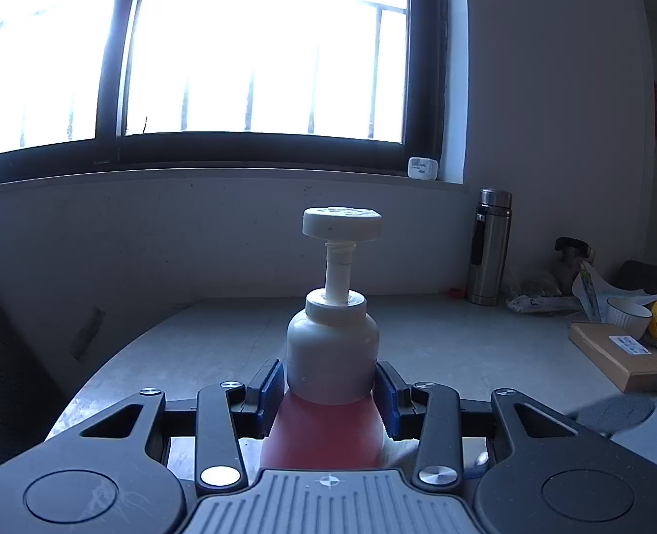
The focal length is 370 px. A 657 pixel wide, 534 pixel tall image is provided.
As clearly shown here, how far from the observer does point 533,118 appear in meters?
0.958

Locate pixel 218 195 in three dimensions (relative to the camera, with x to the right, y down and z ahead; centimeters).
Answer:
(-23.9, -15.7, 79.4)

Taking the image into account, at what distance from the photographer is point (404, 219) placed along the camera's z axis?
91.1 cm

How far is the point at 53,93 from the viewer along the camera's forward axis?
2.716 feet

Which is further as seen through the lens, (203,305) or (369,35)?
(369,35)

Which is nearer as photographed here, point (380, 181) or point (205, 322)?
point (205, 322)

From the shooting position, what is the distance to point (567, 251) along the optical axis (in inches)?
39.95

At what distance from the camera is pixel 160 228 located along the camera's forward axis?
2.560 feet

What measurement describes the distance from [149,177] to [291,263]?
1.241 ft

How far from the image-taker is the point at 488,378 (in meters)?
0.536

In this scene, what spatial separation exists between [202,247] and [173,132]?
0.376 meters

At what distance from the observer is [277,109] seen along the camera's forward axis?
3.307 feet

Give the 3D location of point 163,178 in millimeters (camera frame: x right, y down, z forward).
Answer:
(-355, -193, 754)

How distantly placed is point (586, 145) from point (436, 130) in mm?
560

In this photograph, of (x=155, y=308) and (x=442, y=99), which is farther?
(x=442, y=99)

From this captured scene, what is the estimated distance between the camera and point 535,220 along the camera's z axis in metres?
1.035

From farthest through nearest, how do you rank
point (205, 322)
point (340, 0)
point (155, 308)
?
1. point (340, 0)
2. point (155, 308)
3. point (205, 322)

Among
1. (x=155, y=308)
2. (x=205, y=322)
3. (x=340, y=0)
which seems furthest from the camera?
(x=340, y=0)

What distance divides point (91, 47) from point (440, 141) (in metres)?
1.091

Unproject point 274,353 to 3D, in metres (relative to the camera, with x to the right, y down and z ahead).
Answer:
(-0.087, 0.139, 0.598)

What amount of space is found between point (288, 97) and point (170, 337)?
73.2 centimetres

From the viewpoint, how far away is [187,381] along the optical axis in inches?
19.22

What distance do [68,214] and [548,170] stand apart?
1316 millimetres
